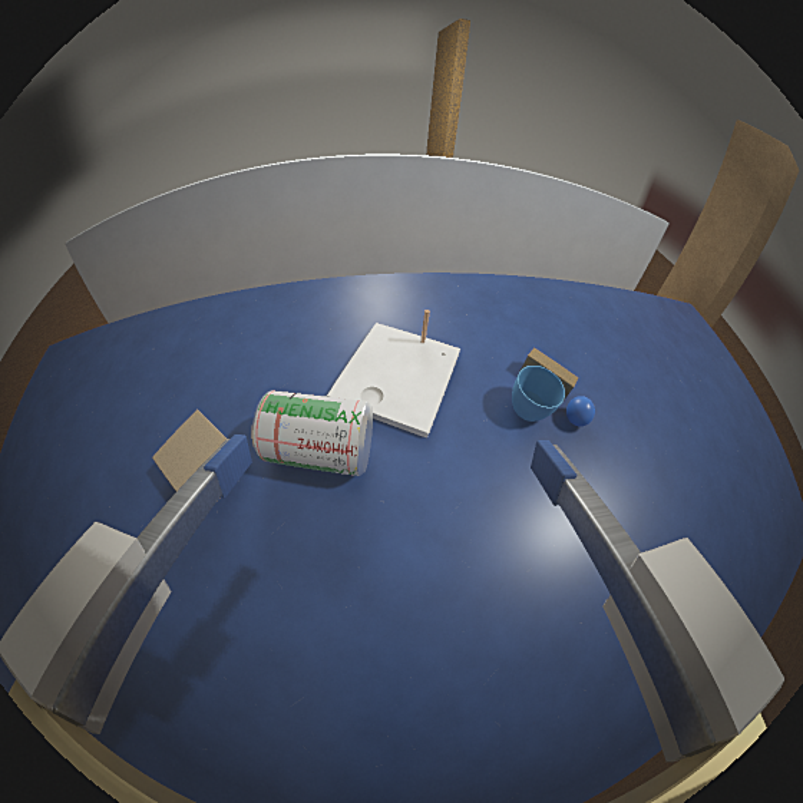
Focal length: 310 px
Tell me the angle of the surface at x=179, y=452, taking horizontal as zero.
0°
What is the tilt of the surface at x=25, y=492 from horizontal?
0°
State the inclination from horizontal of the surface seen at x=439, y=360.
1°
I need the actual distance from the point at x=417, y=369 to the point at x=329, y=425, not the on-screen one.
16 cm
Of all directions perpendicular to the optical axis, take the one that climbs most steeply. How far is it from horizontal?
35°
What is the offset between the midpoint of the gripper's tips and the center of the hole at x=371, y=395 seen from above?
17 cm
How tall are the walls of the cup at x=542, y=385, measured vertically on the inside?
4 cm
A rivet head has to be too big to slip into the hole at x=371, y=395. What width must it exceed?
3 cm
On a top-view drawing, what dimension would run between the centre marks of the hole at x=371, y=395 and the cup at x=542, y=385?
20 cm
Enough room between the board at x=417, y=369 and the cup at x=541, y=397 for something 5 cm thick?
yes
